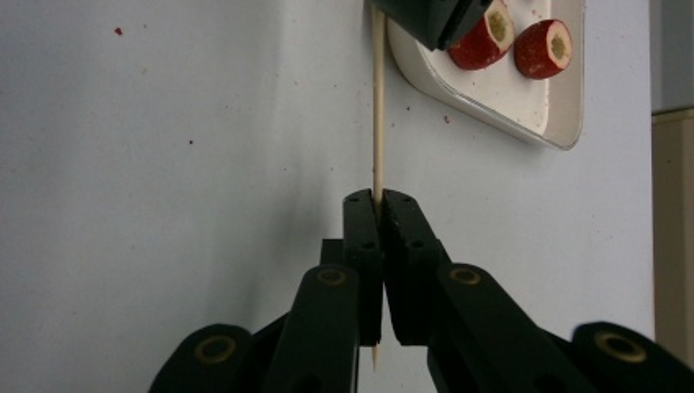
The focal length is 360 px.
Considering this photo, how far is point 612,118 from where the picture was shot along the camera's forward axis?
29.5 centimetres

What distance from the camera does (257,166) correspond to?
0.356 ft

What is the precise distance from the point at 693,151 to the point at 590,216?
3.869ft

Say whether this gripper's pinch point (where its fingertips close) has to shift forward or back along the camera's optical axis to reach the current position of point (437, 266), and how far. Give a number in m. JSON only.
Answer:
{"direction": "back", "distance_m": 0.043}

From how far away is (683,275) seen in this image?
3.373 ft

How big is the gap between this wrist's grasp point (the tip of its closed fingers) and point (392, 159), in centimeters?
3.8

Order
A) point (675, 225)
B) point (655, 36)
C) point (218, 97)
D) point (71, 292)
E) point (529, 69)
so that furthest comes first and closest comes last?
point (655, 36) → point (675, 225) → point (529, 69) → point (218, 97) → point (71, 292)

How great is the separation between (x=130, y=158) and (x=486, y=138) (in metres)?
0.16

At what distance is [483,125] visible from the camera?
0.18 m

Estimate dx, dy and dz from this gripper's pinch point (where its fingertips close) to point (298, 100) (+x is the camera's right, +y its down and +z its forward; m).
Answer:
(-0.025, -0.038, 0.006)

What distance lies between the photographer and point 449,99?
14.6 cm

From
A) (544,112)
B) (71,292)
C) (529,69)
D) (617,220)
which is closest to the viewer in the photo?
(71,292)

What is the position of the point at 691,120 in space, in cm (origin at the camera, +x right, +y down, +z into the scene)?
(103.4, -22.7, 106.1)

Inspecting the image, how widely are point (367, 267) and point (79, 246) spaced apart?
0.07m

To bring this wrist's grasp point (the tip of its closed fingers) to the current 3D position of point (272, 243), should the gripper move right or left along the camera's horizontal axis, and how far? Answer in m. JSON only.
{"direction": "left", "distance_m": 0.032}

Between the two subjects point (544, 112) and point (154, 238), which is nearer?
point (154, 238)

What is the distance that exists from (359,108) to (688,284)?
53.00 inches

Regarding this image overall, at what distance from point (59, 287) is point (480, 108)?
15.0cm

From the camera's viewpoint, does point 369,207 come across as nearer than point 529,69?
Yes

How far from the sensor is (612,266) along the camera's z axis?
0.28 meters

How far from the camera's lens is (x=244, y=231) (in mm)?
105

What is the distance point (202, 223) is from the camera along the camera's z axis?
0.10 m

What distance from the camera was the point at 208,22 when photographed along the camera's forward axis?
10.2 centimetres

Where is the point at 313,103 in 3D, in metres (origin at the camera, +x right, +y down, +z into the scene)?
(-0.011, -0.031, 0.122)

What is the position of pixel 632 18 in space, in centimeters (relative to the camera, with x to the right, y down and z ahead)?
(27.6, -17.1, 34.0)

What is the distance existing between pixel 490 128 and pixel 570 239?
0.368ft
